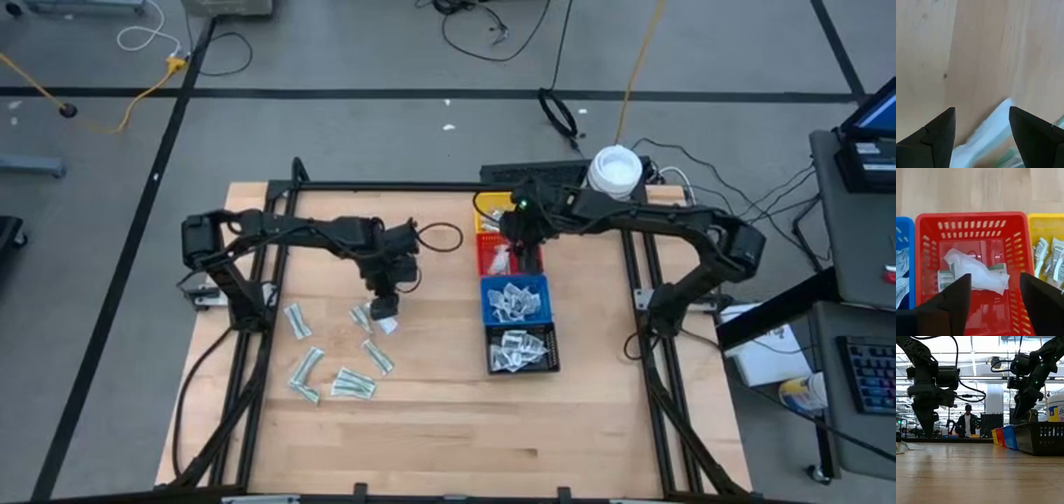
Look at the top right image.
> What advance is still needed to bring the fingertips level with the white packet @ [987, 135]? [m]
0.025
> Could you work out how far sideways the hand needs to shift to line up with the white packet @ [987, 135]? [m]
right: 0.009
